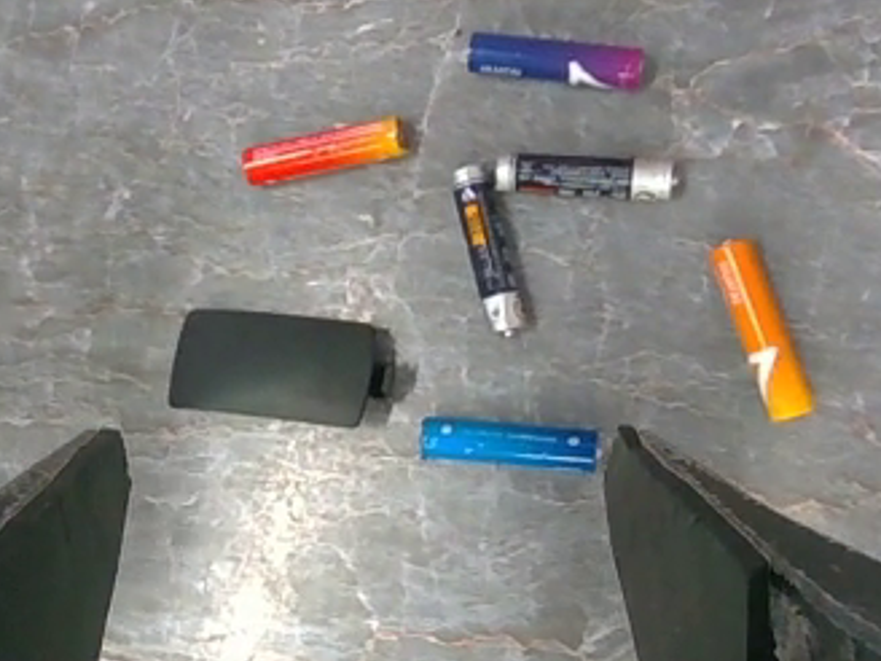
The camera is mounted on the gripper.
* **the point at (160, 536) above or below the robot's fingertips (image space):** below
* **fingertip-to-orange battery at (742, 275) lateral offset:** 8.8 cm to the right
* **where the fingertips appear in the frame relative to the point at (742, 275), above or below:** below
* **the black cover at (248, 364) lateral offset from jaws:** 3.0 cm to the left
